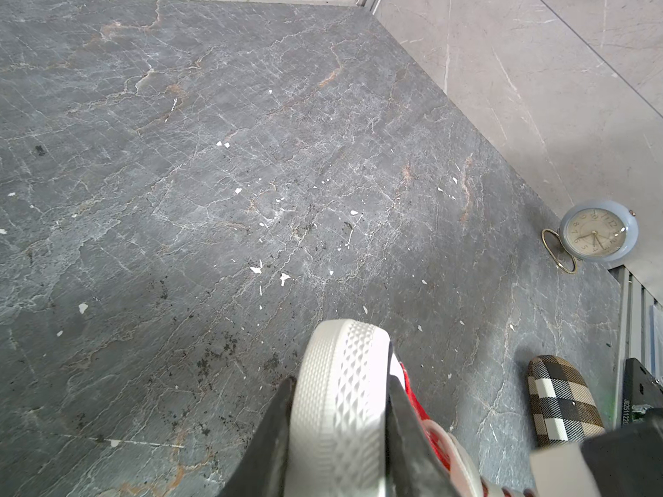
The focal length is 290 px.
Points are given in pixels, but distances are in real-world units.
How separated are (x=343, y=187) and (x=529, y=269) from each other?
295 millimetres

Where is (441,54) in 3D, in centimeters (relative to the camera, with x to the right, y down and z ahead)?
(23.2, -38.4, 58.8)

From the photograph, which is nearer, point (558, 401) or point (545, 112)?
point (558, 401)

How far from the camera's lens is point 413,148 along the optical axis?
0.424 meters

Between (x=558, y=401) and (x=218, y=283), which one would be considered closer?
(x=218, y=283)

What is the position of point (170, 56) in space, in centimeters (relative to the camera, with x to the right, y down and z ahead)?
(-17.3, -19.5, 31.1)

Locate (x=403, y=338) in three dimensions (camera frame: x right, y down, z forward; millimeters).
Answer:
(68, 78, 277)

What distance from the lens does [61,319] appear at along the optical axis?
184mm

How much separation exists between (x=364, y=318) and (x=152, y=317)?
16.5 centimetres

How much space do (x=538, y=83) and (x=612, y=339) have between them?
1.365 ft

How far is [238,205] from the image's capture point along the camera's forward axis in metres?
0.266

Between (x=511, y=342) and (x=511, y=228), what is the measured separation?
0.592 ft

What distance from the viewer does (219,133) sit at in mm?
293

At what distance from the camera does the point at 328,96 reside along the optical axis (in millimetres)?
394

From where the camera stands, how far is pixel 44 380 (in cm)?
17.0

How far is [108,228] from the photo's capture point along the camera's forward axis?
0.216 m

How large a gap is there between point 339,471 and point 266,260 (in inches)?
7.59

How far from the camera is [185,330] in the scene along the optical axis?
208mm

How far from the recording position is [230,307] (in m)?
0.226

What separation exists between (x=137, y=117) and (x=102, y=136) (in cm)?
3.4

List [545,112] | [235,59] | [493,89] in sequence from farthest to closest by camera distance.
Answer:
[493,89], [545,112], [235,59]

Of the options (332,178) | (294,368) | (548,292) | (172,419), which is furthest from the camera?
(548,292)

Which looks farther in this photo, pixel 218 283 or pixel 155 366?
pixel 218 283
